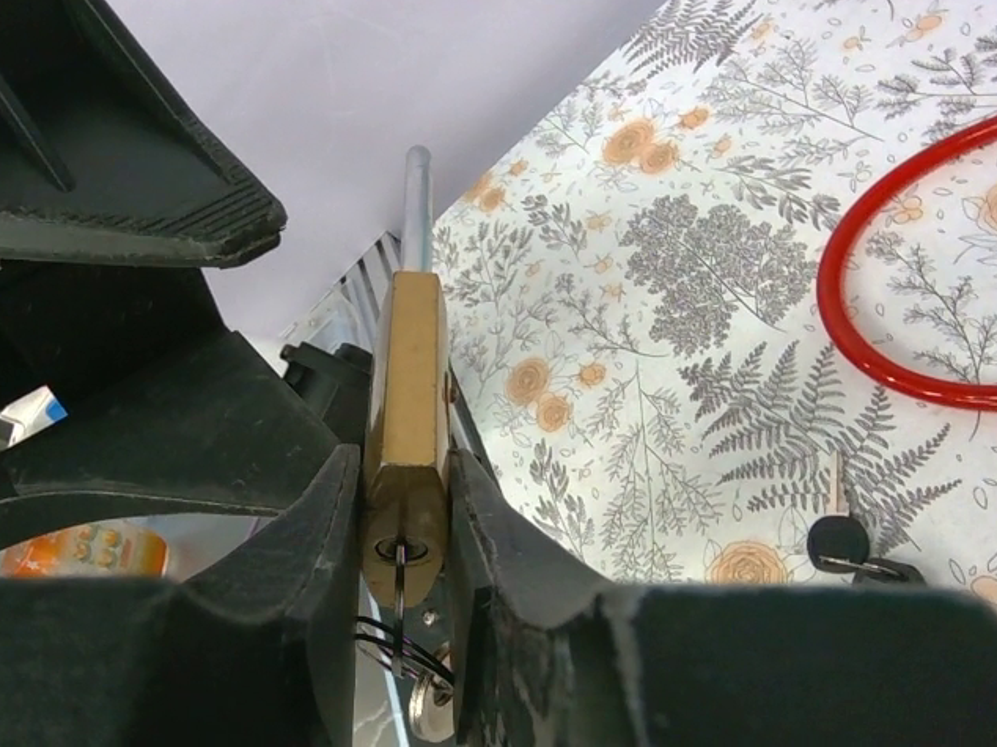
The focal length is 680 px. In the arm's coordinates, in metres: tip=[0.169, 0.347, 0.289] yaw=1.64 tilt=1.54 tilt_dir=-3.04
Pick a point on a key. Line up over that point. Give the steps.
Key: pixel (398, 573)
Going straight down, the gripper lands at: (406, 460)
Gap right in the image ~ 0.007 m
Gap up in the image ~ -0.031 m
Image right, in the arm's axes = (cos(yaw), sin(yaw)) = (cos(1.64), sin(1.64)) = (-0.069, 0.998)
Image up, in the arm's axes = (-sin(yaw), cos(yaw)) = (-0.998, -0.069)
Move = gap right * image right + gap up * image up = 0.007 * (-0.069, 0.998) + (-0.031) * (-0.998, -0.069) = (0.030, 0.009) m
Target = tip + move = (0.169, 0.347) + (0.030, 0.009) = (0.199, 0.356) m
Length of the move = sqrt(0.030**2 + 0.009**2) = 0.031 m
Lined up before moving (within 0.02 m)? 0.031 >= 0.02, so no
